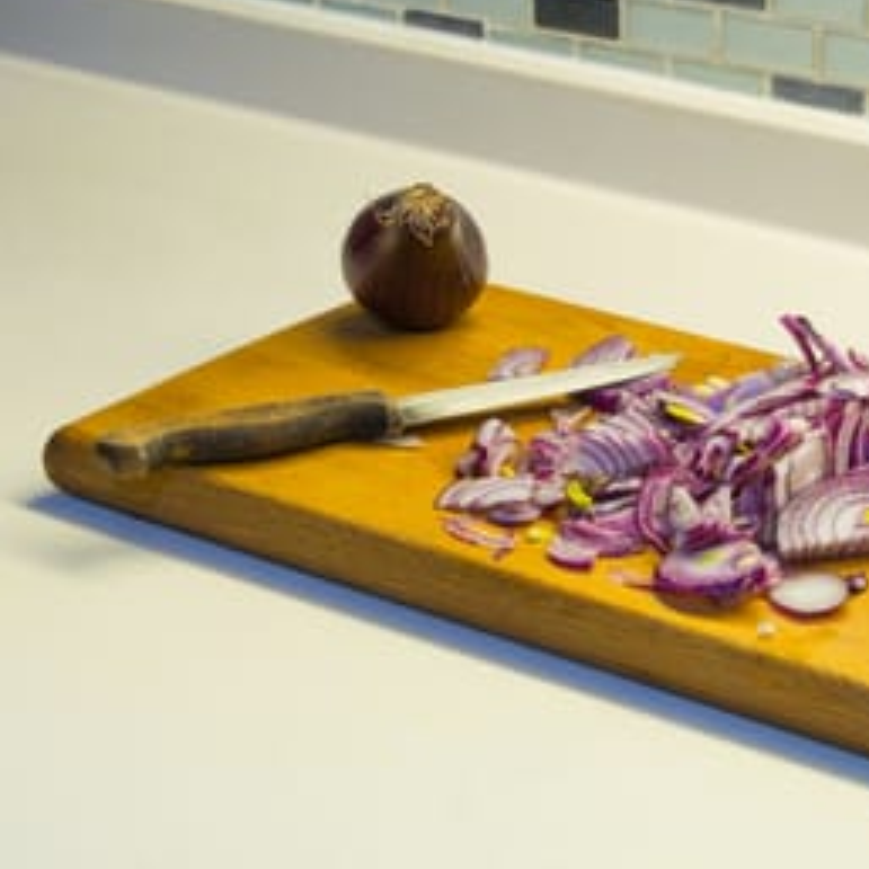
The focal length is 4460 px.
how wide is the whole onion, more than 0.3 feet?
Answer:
nope
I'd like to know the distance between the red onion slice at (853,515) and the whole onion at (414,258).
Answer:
0.8 feet
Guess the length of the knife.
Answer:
0.7 feet
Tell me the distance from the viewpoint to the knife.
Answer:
5.3 feet
